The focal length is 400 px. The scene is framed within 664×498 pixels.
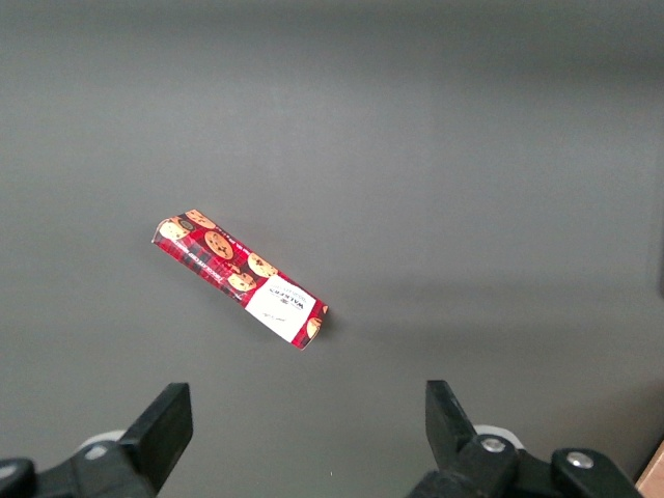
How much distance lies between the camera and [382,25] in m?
0.50

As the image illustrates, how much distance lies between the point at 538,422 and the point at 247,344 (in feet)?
1.47

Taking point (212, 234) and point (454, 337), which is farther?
point (454, 337)

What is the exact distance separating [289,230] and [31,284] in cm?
36.7

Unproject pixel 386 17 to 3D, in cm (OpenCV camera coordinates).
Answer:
(6.4, -29.3, 49.4)

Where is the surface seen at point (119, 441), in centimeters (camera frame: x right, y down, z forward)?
(-5.5, 4.8, 10.2)

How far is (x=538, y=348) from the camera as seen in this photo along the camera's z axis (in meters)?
0.57

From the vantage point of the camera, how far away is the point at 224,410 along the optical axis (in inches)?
23.25

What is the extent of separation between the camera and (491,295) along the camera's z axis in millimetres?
557

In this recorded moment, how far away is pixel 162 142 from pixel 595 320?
63.9cm

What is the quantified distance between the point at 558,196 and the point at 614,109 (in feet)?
0.42

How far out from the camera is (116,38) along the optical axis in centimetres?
50.1

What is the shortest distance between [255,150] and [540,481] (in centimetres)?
49.5

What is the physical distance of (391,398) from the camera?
0.59 m

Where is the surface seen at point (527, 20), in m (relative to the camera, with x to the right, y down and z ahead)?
(0.237, -0.289, 0.492)

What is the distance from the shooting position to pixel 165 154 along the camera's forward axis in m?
0.53

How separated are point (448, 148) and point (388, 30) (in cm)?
16.5

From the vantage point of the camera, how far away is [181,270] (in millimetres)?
552

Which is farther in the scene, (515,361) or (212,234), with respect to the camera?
(515,361)

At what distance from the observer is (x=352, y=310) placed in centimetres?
56.3
